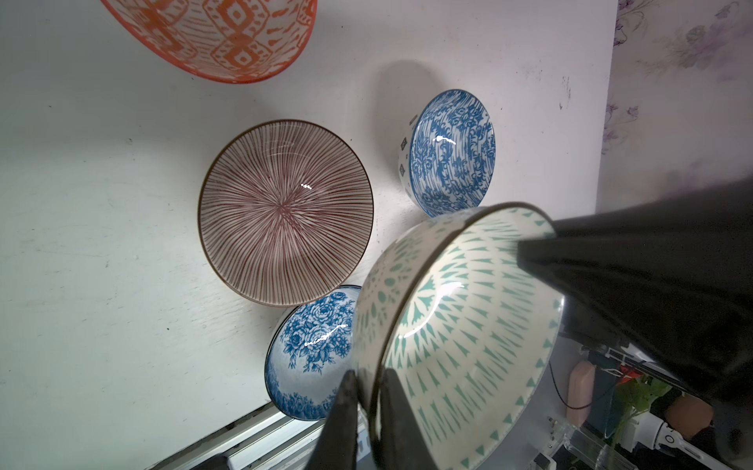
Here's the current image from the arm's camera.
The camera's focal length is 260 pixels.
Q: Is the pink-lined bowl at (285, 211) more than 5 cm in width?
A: Yes
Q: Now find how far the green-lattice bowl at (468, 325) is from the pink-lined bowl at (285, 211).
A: Approximately 15.5 cm
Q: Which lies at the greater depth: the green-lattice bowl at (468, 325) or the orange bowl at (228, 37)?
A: The orange bowl
